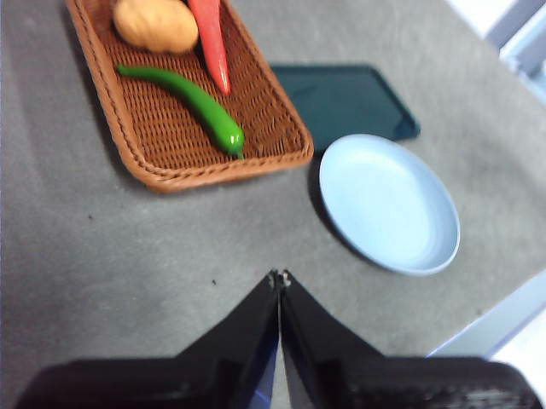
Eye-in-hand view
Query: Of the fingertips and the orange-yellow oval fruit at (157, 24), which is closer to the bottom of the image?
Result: the fingertips
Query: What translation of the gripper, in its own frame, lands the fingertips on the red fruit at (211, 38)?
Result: 8.2 cm to the left, 9.6 cm up, 39.3 cm forward
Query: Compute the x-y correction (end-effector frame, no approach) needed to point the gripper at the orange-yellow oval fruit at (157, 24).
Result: 13.5 cm to the left, 10.9 cm up
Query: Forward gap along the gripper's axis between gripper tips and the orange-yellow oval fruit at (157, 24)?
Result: 35.8 cm
